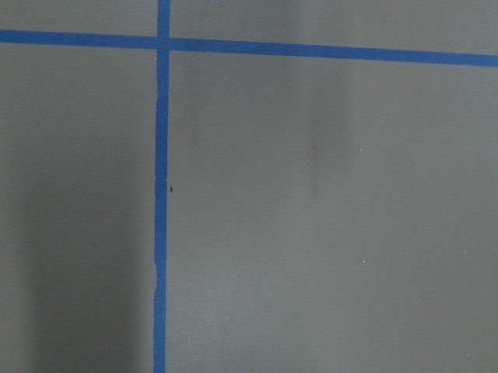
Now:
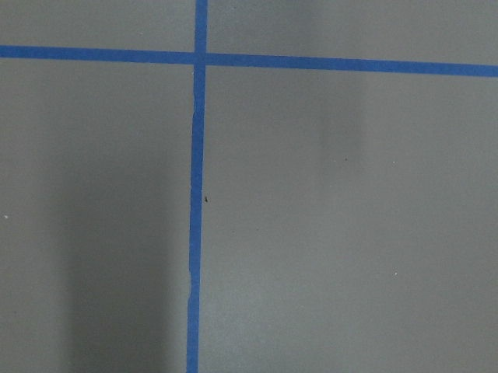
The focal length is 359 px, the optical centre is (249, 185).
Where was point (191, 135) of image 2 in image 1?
[155, 123]
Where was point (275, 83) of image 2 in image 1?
[242, 69]
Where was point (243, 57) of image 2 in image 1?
[208, 43]
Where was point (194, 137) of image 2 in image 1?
[158, 125]
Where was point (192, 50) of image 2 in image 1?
[155, 34]
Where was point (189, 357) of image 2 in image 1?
[156, 351]
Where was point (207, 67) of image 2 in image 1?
[171, 52]
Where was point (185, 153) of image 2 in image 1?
[149, 141]
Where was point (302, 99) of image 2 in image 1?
[269, 86]
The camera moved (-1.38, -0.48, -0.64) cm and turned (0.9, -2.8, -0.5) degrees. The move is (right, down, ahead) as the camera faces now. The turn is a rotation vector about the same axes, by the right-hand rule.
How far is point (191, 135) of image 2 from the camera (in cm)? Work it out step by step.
Match in image 1: (155, 123)
Lens distortion: small
Without the rotation = (155, 123) rotated by (-0.9, 2.8, 0.5) degrees = (174, 129)
Parallax in x = 174 - 191 = -17 px
Pixels from centre = 174 - 249 = -75 px
Depth = (focal length * move right - pixels from centre * move ahead) / parallax = (359 * (-1.38) - (-75) * (-0.64)) / (-17) = (-495.42 - 48) / (-17) = -543.42 / (-17) = 32.0 cm
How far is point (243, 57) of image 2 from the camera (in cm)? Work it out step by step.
Match in image 1: (208, 43)
Lens distortion: small
Without the rotation = (208, 43) rotated by (-0.9, 2.8, 0.5) degrees = (227, 50)
Parallax in x = 227 - 243 = -16 px
Pixels from centre = 227 - 249 = -22 px
Depth = (focal length * move right - pixels from centre * move ahead) / parallax = (359 * (-1.38) - (-22) * (-0.64)) / (-16) = (-495.42 - 14.08) / (-16) = -509.5 / (-16) = 31.8 cm
